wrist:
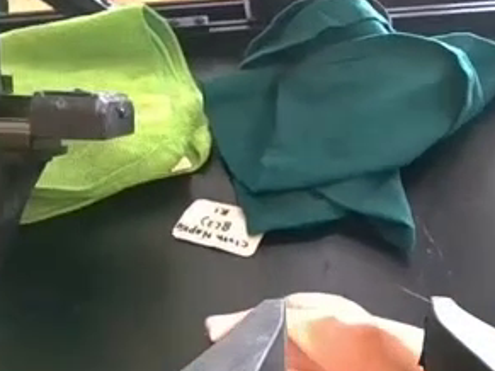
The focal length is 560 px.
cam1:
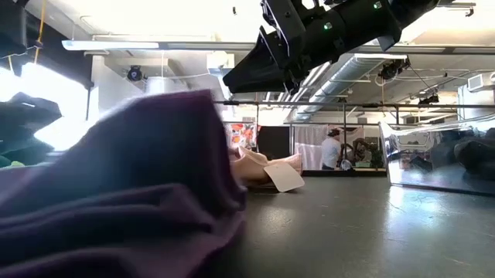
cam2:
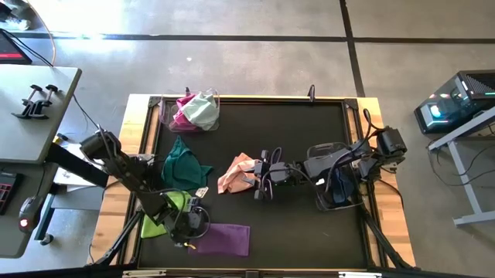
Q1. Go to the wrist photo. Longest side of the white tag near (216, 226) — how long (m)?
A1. 0.047 m

